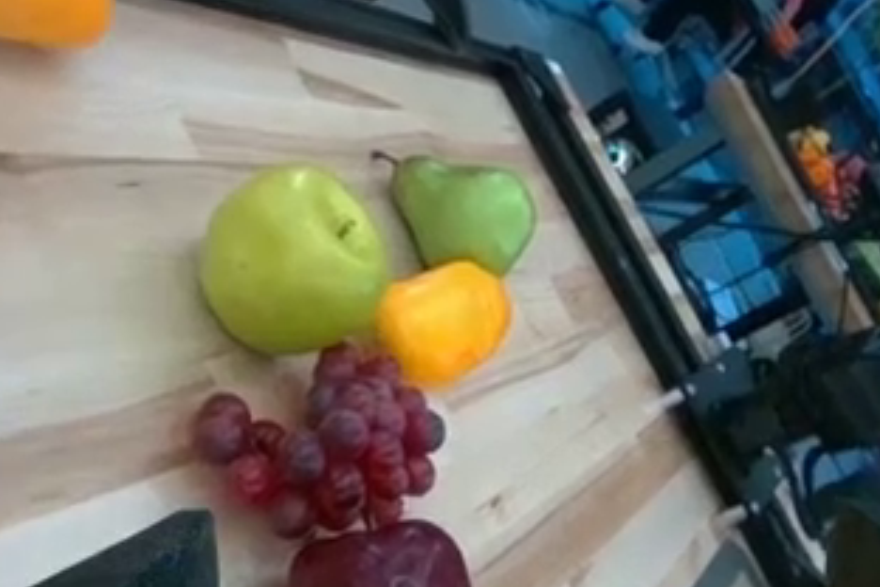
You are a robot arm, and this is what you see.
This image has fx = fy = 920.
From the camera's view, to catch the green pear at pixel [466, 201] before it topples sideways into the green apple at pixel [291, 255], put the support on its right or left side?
Left.

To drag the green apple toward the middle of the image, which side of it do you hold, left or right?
Right.

